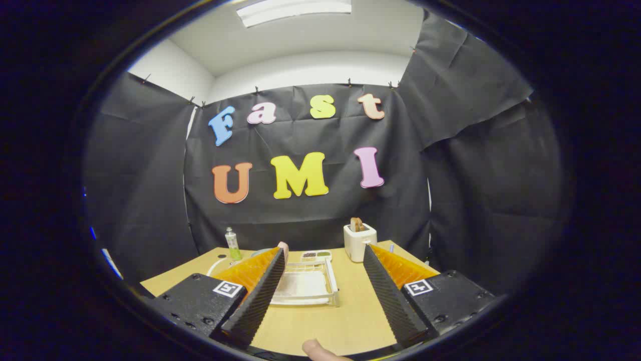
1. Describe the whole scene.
A fisheye view shows a light wooden table with a white toaster, a white rack, a small bottle and a few other items, with two black and orange gripper fingers in front. Black cloth hangs behind the table, with colourful letters on it spelling "Fast UMI". A fingertip shows at the bottom edge, and a ceiling light is on above.
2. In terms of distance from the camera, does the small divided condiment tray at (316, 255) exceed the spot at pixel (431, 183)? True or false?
false
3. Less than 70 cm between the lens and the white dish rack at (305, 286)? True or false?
true
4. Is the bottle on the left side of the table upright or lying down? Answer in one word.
Upright
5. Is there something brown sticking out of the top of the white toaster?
Yes, there is.
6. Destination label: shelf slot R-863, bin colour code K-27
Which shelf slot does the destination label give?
Slot R-863
